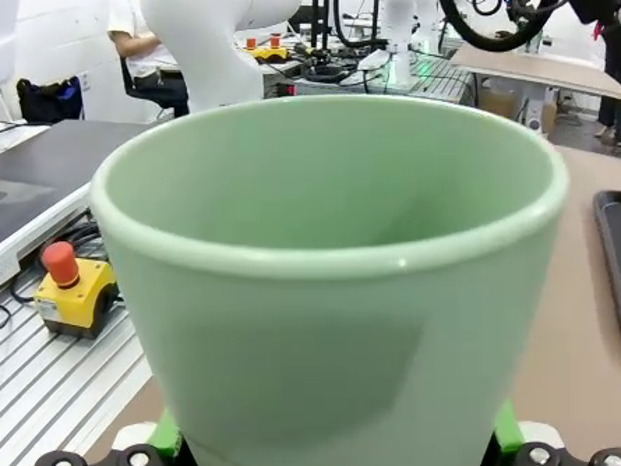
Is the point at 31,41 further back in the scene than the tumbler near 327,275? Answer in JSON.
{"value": true}
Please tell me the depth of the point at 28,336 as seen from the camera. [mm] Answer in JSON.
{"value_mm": 544}
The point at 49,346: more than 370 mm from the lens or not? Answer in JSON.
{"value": true}
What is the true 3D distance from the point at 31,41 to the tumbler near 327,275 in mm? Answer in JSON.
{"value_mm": 3150}
